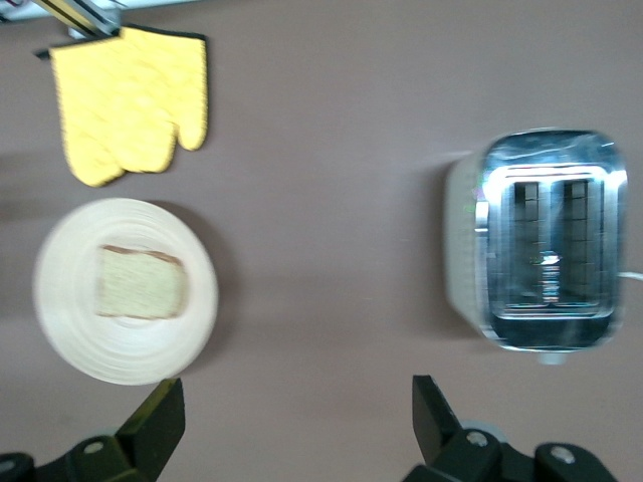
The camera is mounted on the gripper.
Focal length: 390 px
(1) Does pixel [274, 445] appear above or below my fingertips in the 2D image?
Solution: Below
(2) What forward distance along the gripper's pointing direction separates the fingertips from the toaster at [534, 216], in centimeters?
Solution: 28 centimeters
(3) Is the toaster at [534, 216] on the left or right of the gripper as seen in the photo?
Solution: Right
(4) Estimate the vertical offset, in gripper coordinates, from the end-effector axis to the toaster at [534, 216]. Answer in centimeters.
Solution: 6 centimeters up
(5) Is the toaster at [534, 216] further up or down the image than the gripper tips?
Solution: Up
